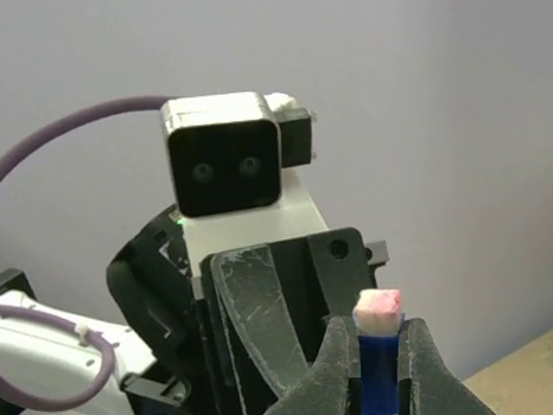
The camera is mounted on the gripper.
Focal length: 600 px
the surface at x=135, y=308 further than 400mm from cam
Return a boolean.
false

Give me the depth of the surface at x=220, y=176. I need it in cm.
24.0

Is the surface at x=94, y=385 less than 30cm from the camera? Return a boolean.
false

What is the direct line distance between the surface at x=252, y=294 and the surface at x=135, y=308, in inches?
5.0

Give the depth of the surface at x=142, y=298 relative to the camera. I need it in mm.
320

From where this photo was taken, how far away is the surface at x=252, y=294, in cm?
21.8

